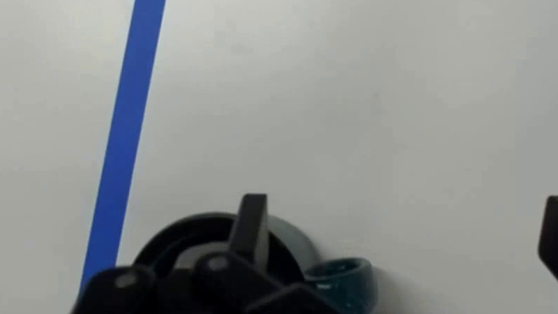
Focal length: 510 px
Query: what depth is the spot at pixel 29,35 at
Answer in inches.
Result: 15.6in
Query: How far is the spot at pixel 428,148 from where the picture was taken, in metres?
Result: 0.337m
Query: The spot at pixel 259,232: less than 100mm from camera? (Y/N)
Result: N
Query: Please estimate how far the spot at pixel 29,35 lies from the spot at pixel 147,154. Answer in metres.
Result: 0.131m
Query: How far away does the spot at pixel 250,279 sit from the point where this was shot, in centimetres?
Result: 11.0cm
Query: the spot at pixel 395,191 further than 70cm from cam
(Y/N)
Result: N
